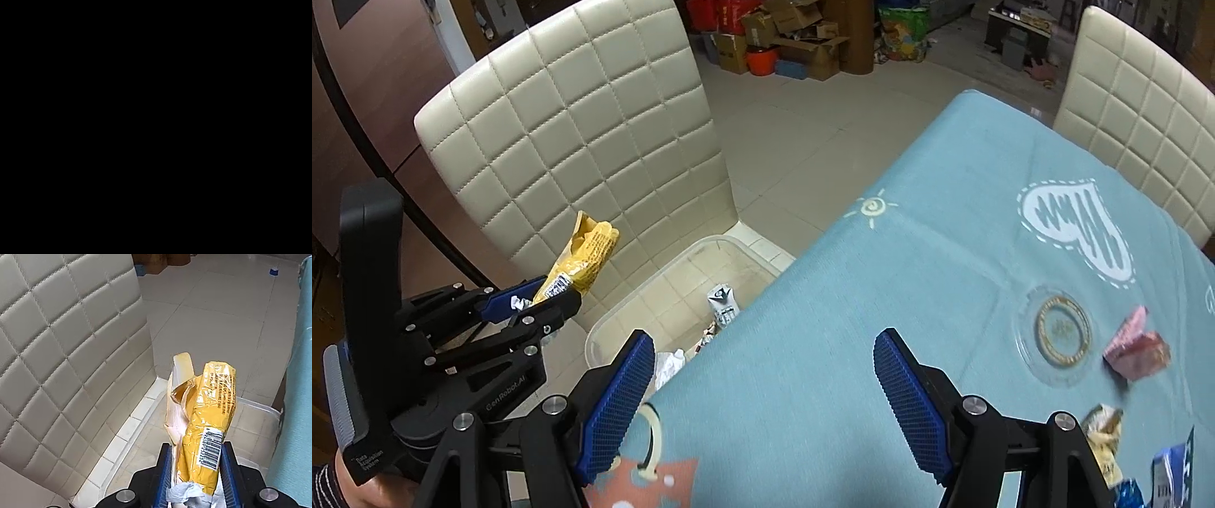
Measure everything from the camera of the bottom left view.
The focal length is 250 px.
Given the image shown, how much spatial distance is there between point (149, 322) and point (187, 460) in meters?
1.526

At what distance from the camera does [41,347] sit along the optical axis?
0.325m

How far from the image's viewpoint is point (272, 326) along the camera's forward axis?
1387mm

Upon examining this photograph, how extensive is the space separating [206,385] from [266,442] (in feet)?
1.050

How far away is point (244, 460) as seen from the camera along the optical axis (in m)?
0.430

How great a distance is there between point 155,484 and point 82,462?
43.3 centimetres

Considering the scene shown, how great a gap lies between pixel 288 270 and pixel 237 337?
1.179 m

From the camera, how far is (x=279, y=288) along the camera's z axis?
1.672 metres

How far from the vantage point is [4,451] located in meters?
0.291

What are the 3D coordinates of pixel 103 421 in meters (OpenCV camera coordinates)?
(-0.112, 0.084, 0.506)

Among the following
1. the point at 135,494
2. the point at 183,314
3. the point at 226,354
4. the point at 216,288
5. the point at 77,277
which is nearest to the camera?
the point at 135,494

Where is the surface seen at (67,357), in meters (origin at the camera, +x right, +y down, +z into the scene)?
(-0.142, -0.038, 0.373)

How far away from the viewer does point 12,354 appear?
0.288 meters

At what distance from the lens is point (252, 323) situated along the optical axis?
1.428 m

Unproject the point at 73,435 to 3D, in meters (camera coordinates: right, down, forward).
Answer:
(-0.155, 0.098, 0.430)

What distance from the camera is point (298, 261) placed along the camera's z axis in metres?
1.993

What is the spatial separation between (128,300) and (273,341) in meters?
1.148

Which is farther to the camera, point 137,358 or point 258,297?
point 258,297

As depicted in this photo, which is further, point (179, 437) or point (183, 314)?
point (183, 314)

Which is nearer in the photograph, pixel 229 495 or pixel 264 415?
pixel 229 495

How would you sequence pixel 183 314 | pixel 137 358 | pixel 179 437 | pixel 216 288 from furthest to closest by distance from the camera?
pixel 216 288 > pixel 183 314 > pixel 137 358 > pixel 179 437

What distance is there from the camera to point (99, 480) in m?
0.500

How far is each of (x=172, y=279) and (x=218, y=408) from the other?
1.984m
